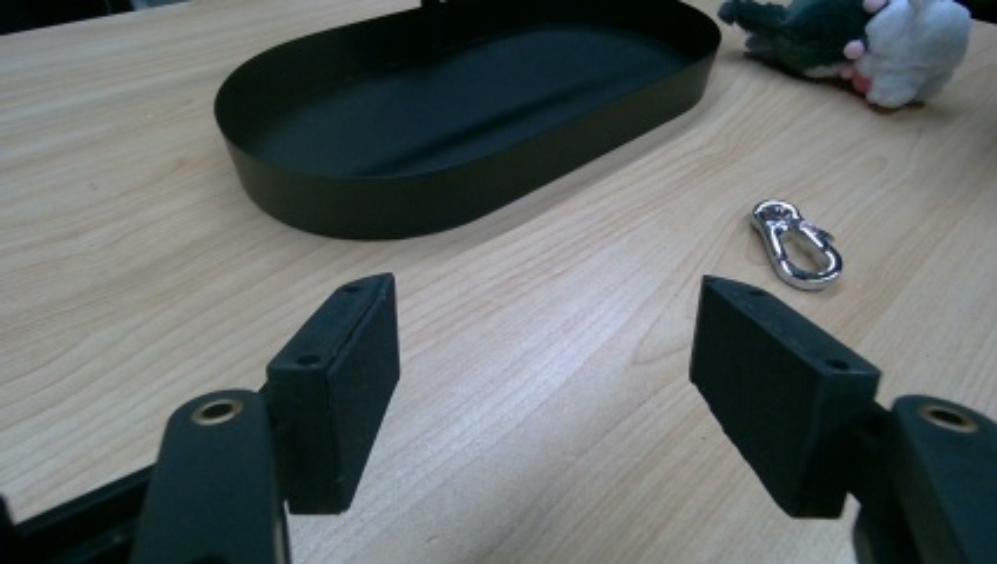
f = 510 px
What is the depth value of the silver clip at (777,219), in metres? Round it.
0.21m
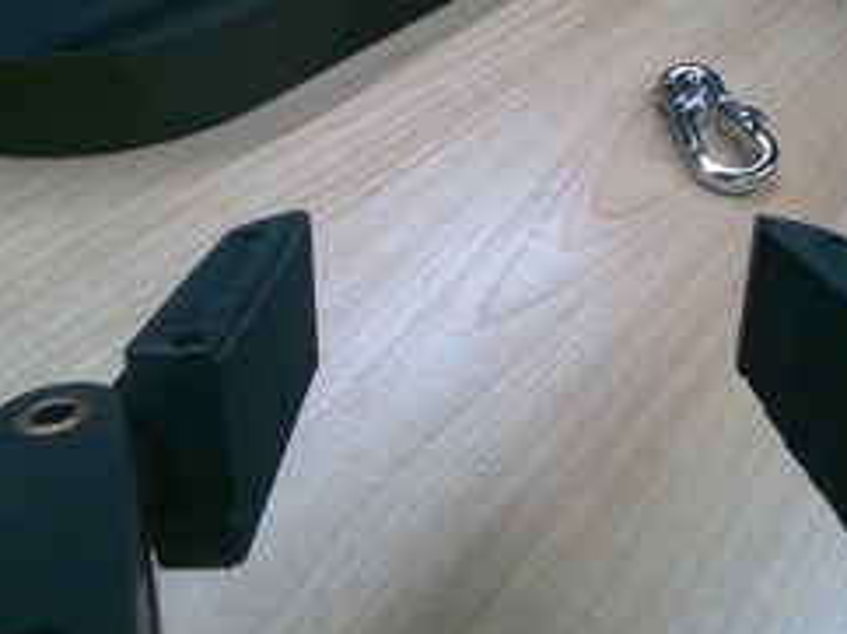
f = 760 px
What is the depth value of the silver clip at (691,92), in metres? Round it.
0.22m
